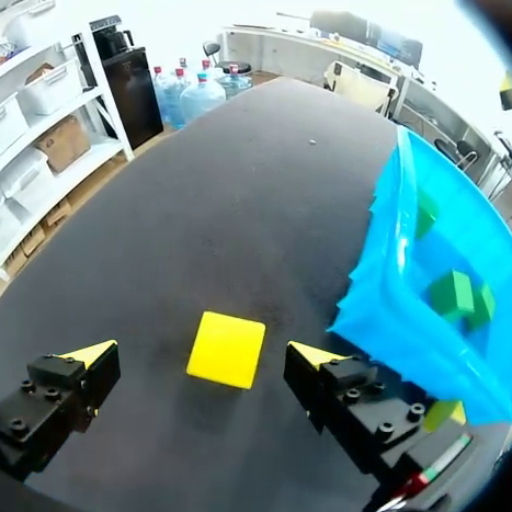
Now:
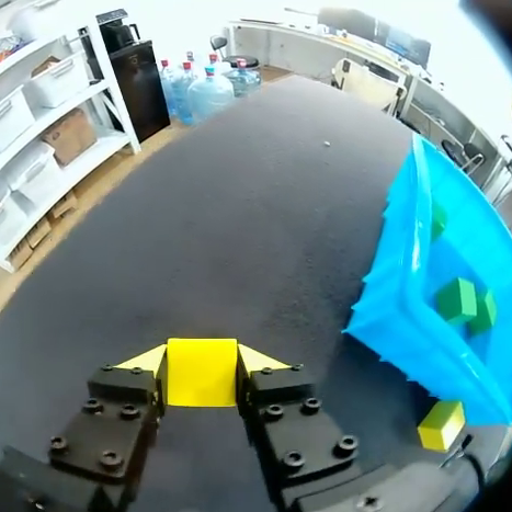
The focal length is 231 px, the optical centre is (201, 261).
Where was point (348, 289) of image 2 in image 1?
[333, 287]
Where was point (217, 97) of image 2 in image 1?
[209, 102]
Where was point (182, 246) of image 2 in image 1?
[163, 246]
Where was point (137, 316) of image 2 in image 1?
[118, 316]
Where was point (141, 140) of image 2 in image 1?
[135, 147]
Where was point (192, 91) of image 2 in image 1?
[184, 97]
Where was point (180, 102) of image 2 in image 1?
[173, 108]
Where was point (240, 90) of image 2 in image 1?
[232, 95]
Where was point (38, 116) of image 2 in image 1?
[32, 123]
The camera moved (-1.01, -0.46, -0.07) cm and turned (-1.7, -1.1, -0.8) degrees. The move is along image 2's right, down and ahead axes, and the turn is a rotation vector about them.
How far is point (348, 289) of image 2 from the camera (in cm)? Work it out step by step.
Match in image 1: (333, 287)
Lens distortion: too large to triangulate
Depth ≈ 13.6 cm
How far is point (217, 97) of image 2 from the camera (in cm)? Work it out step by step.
Match in image 1: (209, 102)
Lens distortion: too large to triangulate
Depth ≈ 102.5 cm
